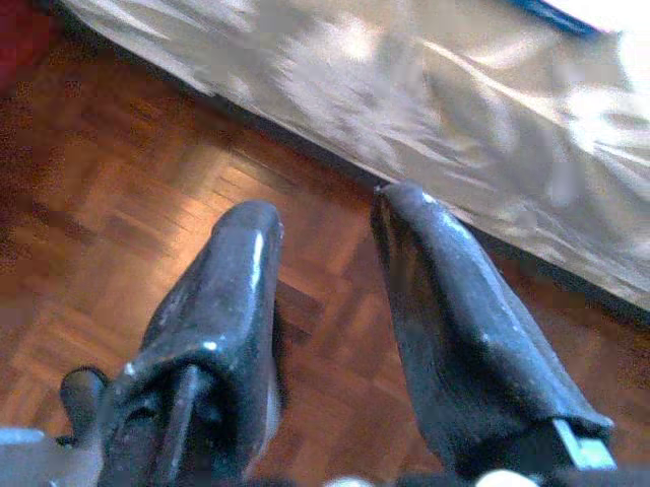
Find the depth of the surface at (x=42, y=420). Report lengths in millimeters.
679 mm
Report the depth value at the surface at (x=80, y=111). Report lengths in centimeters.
69.8 cm
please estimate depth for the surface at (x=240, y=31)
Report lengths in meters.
0.350 m
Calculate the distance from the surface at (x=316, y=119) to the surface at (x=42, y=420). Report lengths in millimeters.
677 mm
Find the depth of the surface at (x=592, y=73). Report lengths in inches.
11.8 in
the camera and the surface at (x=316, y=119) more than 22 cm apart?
yes
